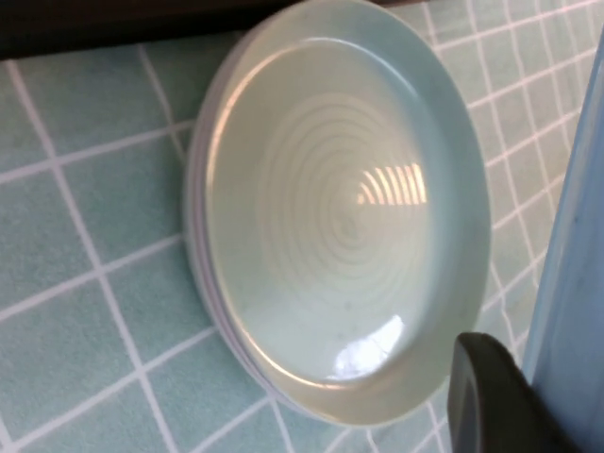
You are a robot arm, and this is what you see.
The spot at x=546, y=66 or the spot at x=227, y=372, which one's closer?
The spot at x=227, y=372
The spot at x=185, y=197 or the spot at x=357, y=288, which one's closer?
The spot at x=185, y=197
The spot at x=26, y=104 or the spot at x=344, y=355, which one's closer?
The spot at x=26, y=104
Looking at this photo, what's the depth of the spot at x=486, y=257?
About 338 millimeters
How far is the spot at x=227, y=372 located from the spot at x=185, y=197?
About 77 millimeters
